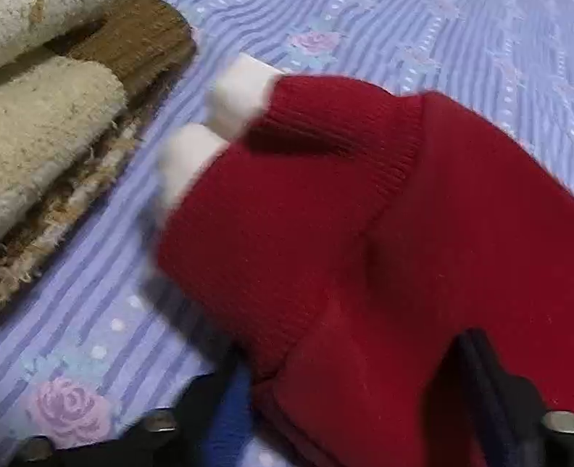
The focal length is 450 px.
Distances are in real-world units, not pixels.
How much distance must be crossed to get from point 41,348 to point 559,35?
44.0 cm

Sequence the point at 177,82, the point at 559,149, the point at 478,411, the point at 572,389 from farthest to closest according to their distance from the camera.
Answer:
1. the point at 559,149
2. the point at 177,82
3. the point at 572,389
4. the point at 478,411

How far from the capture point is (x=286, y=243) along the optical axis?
9.3cm

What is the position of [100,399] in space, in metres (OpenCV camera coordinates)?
(-0.045, 0.039, 0.094)

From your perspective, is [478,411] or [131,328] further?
[131,328]

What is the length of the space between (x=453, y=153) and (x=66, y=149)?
0.306ft

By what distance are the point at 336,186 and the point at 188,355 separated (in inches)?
2.14

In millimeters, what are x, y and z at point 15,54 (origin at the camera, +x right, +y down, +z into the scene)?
(-68, -42, 88)

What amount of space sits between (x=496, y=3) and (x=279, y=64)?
0.269 m

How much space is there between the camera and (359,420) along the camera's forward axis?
87 millimetres

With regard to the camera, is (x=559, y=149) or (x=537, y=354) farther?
(x=559, y=149)

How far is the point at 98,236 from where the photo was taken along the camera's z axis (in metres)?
0.118

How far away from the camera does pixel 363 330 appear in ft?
0.309

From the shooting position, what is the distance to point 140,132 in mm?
136

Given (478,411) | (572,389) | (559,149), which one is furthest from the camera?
(559,149)

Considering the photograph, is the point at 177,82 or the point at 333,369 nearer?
the point at 333,369

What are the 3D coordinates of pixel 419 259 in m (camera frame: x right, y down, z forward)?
(0.029, 0.006, 0.095)

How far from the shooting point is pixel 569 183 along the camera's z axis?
0.571ft

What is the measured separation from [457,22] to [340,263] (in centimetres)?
23.8

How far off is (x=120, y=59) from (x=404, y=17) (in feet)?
0.593

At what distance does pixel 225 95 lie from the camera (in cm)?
9.8

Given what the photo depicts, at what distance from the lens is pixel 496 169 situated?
0.345ft

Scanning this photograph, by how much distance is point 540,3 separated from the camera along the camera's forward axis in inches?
15.40
